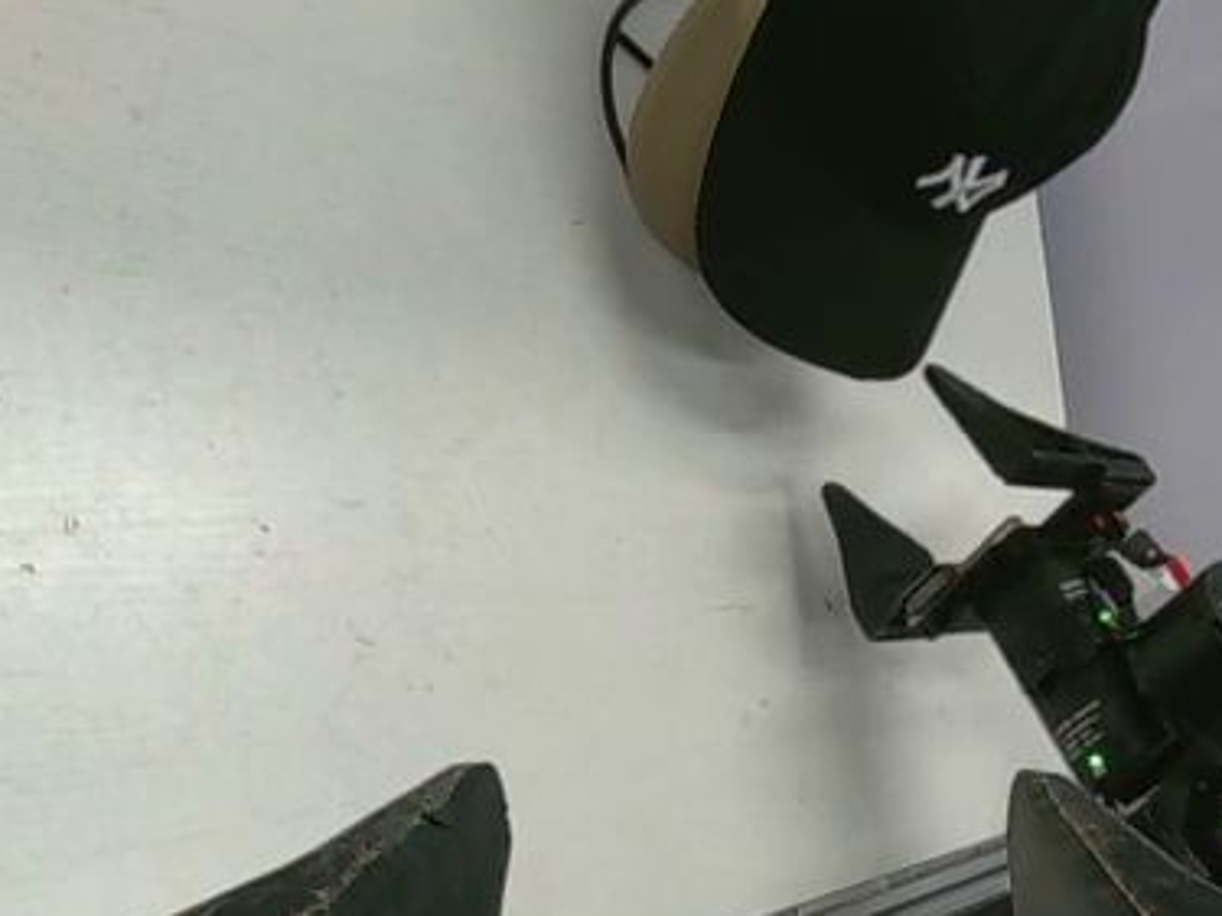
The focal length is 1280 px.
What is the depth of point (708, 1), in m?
0.54
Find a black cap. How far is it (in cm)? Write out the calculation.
Position in the image: (949, 30)
Edge pixels: (741, 55), (1099, 139)
Size in the image = sqrt((1099 - 741)^2 + (139 - 55)^2) = 368 px
True size ≈ 15.4 cm
Distance = focal length * true size / size in the image = 1280 * 15.4 / 368 = 53.6 cm
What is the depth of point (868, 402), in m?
0.74
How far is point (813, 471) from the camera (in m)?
0.70
